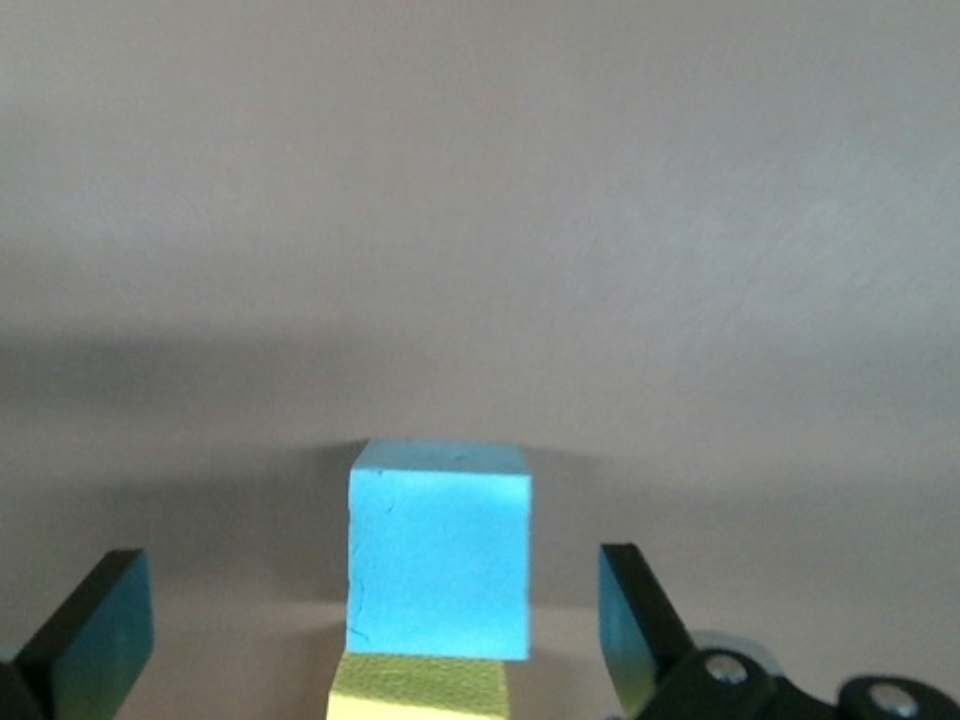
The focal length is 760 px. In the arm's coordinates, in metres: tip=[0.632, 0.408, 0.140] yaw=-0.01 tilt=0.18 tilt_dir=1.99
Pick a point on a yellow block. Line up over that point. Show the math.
Yellow block: at (390, 699)
Going straight down, the gripper lands at: (410, 478)
Gap right in the picture ≈ -0.009 m
Gap up in the picture ≈ -0.076 m
Picture right, in the arm's axes = (cos(yaw), sin(yaw)) = (cos(-0.01), sin(-0.01)) = (1.000, -0.010)
Picture up, in the arm's axes = (-sin(yaw), cos(yaw)) = (0.010, 1.000)
Move = gap right × picture right + gap up × picture up = -0.009 × (1.000, -0.010) + (-0.076) × (0.010, 1.000) = (-0.010, -0.076) m
Goal = tip + move = (0.632, 0.408) + (-0.010, -0.076) = (0.622, 0.332) m
Length of the move = √((-0.010)² + (-0.076)²) = 0.077 m
Lined up before moving (within 0.02 m)? 0.077 ≥ 0.02, so no
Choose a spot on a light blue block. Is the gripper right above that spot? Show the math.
Light blue block: at (437, 510)
Going straight down, the gripper lands at: (410, 478)
Gap right in the picture ≈ 0.008 m
Gap up in the picture ≈ -0.010 m
Picture right, in the arm's axes = (cos(yaw), sin(yaw)) = (cos(-0.01), sin(-0.01)) = (1.000, -0.010)
Picture up, in the arm's axes = (-sin(yaw), cos(yaw)) = (0.010, 1.000)
Move = gap right × picture right + gap up × picture up = 0.008 × (1.000, -0.010) + (-0.010) × (0.010, 1.000) = (0.008, -0.010) m
Goal = tip + move = (0.632, 0.408) + (0.008, -0.010) = (0.640, 0.398) m
Length of the move = √(0.008² + (-0.010)²) = 0.013 m
Lined up (within 0.02 m)? 0.013 < 0.02, so yes
